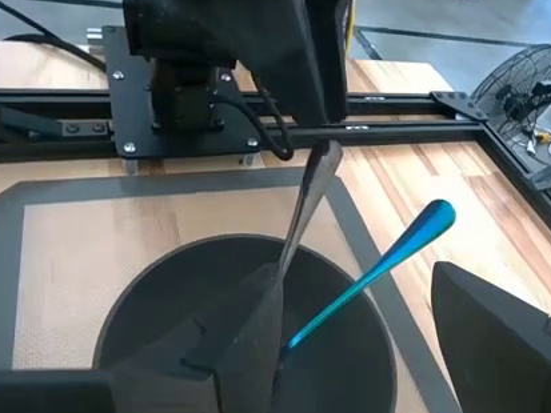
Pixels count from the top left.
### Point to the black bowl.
<164, 312>

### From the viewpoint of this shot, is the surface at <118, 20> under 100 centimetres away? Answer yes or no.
no

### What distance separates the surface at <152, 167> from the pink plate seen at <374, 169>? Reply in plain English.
I can't find the pink plate in this picture.

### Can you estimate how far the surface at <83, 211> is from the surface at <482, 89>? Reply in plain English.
A straight line from the surface at <482, 89> to the surface at <83, 211> would be 180.3 centimetres long.

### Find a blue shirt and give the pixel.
I don't see any blue shirt in this image.

